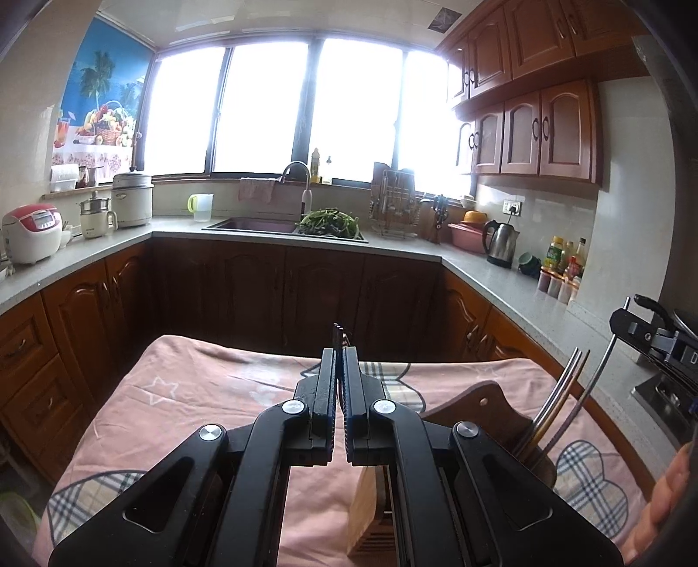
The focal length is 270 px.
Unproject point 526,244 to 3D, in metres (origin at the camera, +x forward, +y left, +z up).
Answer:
(1.202, -1.047, 0.230)

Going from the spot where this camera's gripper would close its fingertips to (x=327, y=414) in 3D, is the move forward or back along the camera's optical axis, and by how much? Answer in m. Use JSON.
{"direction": "back", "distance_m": 0.057}

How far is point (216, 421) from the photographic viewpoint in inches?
11.45

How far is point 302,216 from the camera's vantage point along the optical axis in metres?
1.504

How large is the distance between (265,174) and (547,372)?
1847 millimetres

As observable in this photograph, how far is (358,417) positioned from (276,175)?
184.8 centimetres

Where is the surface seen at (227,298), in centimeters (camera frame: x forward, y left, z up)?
(122.6, 52.4, -5.9)

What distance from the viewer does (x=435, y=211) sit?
4.884ft

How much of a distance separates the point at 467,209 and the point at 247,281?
148.9cm

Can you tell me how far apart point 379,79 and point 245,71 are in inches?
39.11

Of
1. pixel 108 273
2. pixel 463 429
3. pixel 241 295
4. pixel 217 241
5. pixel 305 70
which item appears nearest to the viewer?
pixel 463 429

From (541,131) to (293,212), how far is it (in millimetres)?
1421

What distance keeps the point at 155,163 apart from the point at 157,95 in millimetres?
617

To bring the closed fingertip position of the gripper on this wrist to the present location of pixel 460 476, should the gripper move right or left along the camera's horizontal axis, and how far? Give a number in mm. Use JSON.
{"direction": "right", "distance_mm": 31}

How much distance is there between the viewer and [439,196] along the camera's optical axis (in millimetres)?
1467

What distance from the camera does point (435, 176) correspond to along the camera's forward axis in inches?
68.70

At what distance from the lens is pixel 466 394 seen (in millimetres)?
156

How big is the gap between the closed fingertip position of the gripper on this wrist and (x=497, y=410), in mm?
132

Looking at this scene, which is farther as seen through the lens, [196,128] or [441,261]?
[196,128]

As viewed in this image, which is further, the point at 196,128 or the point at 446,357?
the point at 196,128

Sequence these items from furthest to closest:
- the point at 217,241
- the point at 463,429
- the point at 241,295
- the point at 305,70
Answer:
1. the point at 305,70
2. the point at 241,295
3. the point at 217,241
4. the point at 463,429

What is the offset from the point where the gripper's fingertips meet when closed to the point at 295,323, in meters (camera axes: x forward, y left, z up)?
(1.160, 0.196, -0.147)

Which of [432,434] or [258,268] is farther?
[258,268]

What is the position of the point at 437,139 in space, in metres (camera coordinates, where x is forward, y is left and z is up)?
(1.662, -0.744, 1.071)

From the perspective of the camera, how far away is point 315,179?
61.46 inches

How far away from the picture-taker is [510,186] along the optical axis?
1322mm

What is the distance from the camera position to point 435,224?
149.9 centimetres
